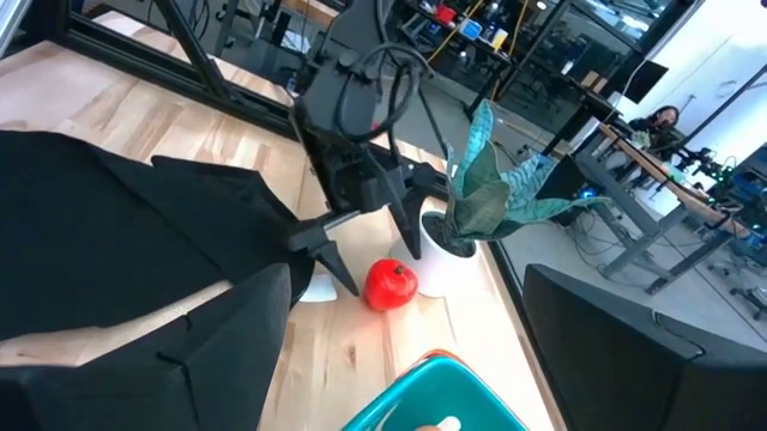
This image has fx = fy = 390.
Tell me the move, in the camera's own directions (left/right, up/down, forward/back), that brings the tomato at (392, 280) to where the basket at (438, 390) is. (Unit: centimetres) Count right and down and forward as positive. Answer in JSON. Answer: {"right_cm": 3.4, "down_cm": 7.3, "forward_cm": -10.1}
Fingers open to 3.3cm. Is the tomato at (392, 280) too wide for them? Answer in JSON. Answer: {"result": true}
